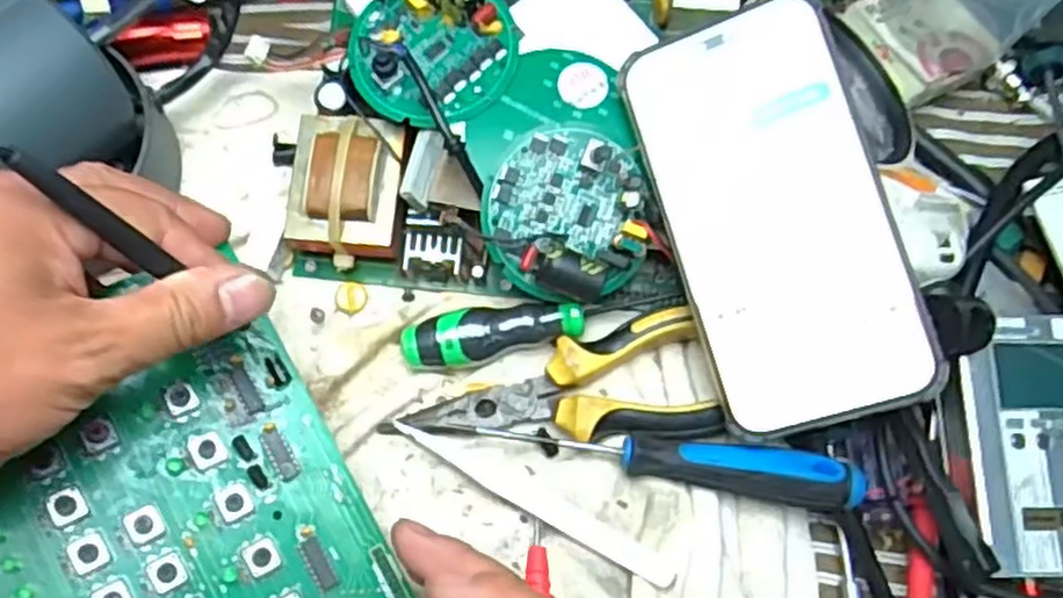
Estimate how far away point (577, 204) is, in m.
0.328
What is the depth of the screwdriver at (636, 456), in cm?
33.4
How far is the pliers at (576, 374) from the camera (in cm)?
35.1
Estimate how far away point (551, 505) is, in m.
0.340
